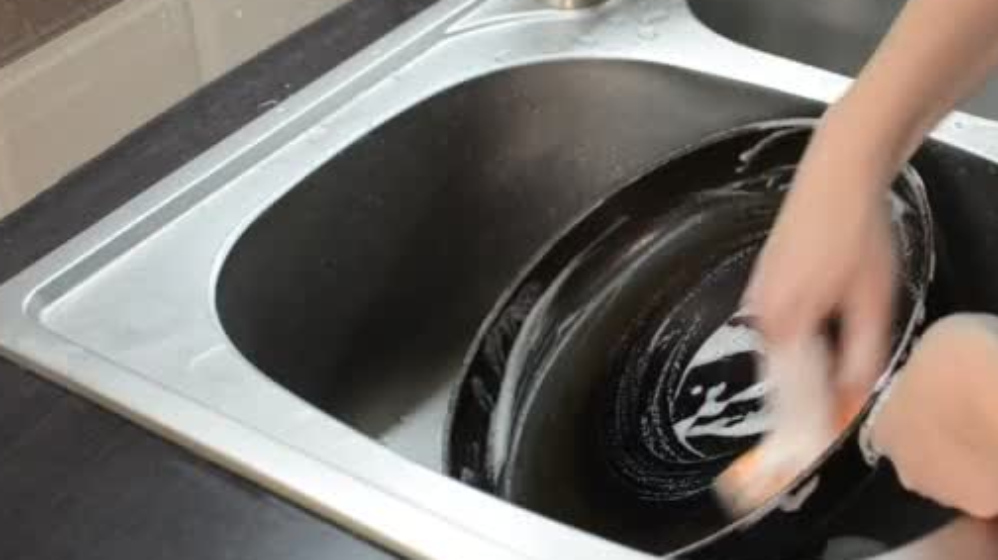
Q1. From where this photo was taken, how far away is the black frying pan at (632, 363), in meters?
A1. 1.114 meters, roughly.

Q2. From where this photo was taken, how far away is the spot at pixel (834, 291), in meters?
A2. 0.972 meters, roughly.

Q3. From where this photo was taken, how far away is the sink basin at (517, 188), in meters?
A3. 1.200 meters, roughly.

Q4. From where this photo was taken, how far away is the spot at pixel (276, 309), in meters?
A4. 1.085 meters, roughly.

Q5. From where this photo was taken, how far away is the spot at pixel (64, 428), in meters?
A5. 0.948 meters, roughly.

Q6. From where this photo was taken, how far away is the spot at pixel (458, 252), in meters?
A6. 1.192 meters, roughly.

